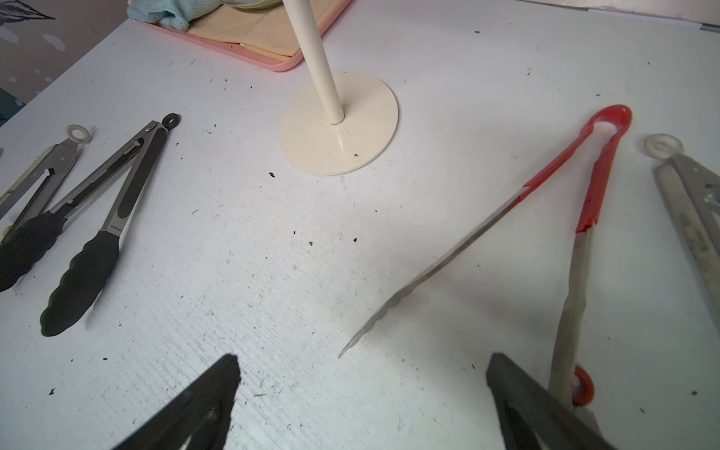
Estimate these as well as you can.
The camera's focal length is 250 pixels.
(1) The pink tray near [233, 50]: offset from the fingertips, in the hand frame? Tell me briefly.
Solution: The move is 0.190m to the left, 0.133m up and 0.369m forward.
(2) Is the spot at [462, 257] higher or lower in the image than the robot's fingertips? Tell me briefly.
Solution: The spot at [462, 257] is higher in the image.
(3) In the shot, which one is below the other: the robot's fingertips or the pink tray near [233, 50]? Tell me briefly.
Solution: In the shot, the robot's fingertips are below the pink tray near [233, 50].
